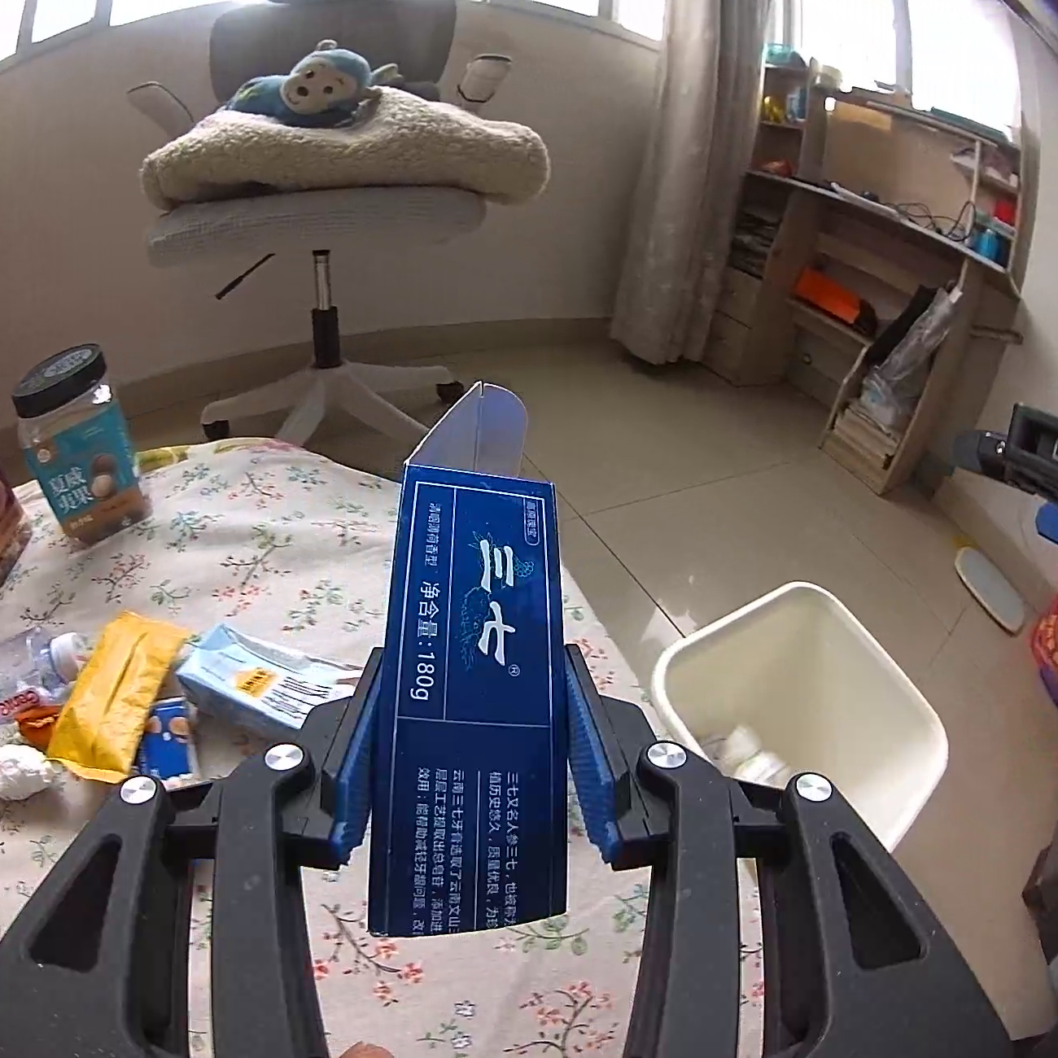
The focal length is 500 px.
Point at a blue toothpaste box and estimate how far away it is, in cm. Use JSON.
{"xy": [469, 766], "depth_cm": 9.1}
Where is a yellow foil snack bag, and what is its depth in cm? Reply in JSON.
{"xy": [103, 718], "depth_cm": 20.6}
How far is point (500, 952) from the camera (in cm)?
17.8
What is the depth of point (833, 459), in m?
1.121
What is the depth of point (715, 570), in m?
0.770
